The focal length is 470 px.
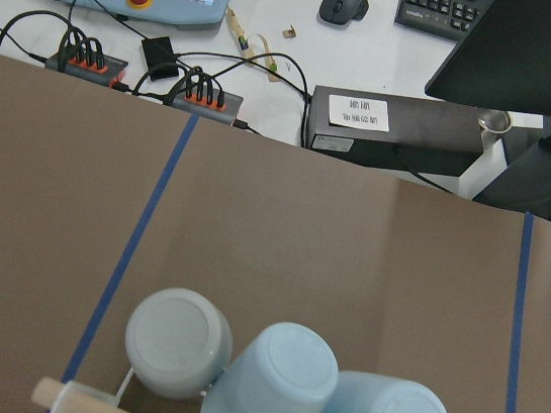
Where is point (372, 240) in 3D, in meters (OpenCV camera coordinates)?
(0.104, 0.037, 0.499)

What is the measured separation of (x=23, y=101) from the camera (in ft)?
1.70

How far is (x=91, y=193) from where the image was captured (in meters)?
0.48

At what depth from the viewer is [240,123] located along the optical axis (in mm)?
646

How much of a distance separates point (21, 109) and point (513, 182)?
24.21 inches

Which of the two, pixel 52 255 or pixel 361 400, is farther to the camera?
pixel 52 255

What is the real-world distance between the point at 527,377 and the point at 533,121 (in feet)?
1.42

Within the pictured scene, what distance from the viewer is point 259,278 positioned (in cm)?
46.8

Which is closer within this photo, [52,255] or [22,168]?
[52,255]

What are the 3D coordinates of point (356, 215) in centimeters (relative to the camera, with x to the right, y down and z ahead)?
(8.8, 1.0, 50.9)

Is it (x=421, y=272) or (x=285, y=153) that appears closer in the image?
(x=421, y=272)

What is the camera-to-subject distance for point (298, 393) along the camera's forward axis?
0.27m

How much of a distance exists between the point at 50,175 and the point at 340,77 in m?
0.44

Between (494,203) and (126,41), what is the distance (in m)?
0.57

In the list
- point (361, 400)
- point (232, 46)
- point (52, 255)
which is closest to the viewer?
point (361, 400)

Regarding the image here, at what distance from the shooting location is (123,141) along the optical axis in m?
0.51

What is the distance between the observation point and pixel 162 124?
0.53 m

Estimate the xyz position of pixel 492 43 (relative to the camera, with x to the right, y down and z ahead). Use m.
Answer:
(0.217, -0.162, 0.464)

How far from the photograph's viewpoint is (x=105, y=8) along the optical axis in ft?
2.25

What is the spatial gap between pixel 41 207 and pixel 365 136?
383mm

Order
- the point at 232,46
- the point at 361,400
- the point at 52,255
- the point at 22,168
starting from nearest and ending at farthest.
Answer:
the point at 361,400, the point at 52,255, the point at 22,168, the point at 232,46

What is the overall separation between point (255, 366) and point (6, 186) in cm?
34.7

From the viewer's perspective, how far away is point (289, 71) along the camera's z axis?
28.13 inches
